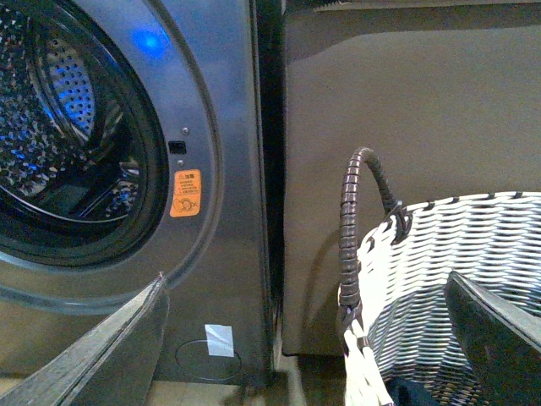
Tell me the sideways distance I'd have to cover to line up with the woven basket at 456,255. Use centimetres. Tell me briefly.
=> Probably 19.7 cm to the right.
left/right distance from the fingertips to the dark looped handle at 348,211
Use centimetres. Tell me briefly.
=> Around 3.8 cm to the right.
How far ahead of your fingertips is the woven basket at 456,255, counting only the way the gripper faces? Use centimetres. Tell me briefly.
=> The woven basket at 456,255 is 22.0 cm ahead.
Depth estimate for the dark looped handle at 348,211, please. Use centimetres. Tell me briefly.
=> It's about 20.2 cm away.
